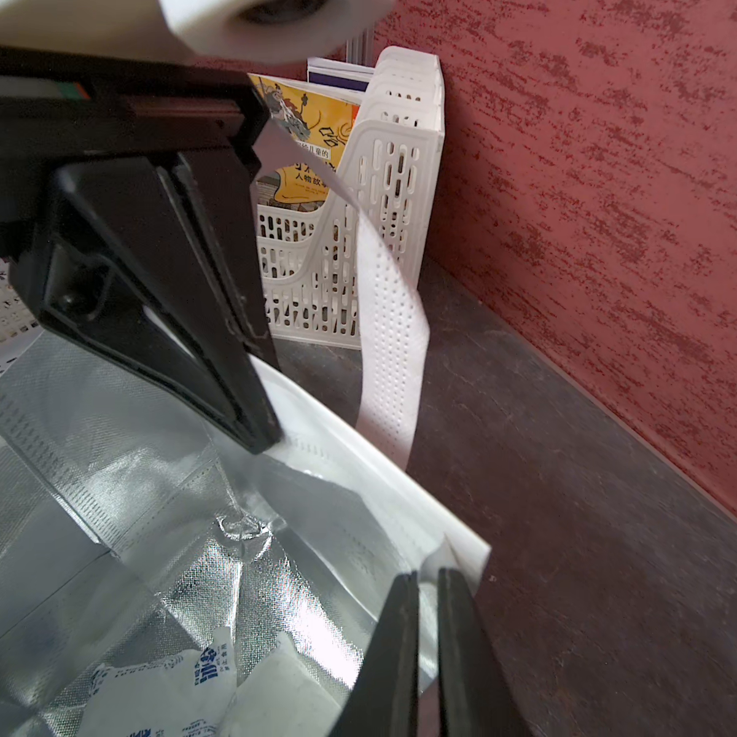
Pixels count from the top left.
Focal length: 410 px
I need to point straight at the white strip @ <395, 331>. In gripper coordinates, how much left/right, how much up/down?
You'd move 10 millimeters to the left and 39 millimeters up.

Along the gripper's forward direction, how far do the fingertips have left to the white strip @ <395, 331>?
Estimated 55 millimeters.

